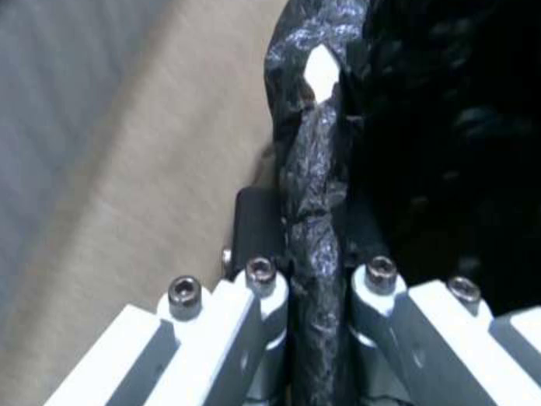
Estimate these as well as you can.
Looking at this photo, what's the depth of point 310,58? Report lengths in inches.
4.6 inches
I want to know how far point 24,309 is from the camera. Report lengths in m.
0.395 metres
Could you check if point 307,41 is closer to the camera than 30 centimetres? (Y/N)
Y
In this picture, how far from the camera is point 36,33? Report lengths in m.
0.341 metres
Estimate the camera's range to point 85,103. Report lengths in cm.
43.4 centimetres
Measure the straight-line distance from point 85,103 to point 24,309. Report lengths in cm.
18.3 centimetres
